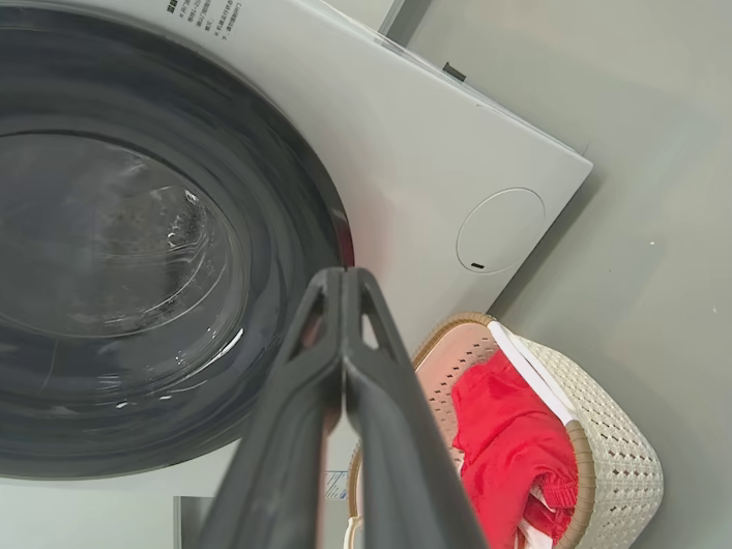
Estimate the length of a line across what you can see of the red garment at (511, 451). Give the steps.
Actual size ≈ 16.2 cm
Endpoints: (477, 365), (544, 533)
Size in pixels = √((544 − 477)² + (533 − 365)²) = 181 px
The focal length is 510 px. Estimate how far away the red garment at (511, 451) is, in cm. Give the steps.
Depth = focal length × actual size / size in pixels = 510 × 16.2 / 181 = 45.6 cm
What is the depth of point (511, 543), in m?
0.47
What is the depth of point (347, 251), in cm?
49.1
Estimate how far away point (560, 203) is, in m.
0.57
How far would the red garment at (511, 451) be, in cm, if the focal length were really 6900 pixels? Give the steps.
Depth = focal length × actual size / size in pixels = 6900 × 16.2 / 181 = 617.6 cm
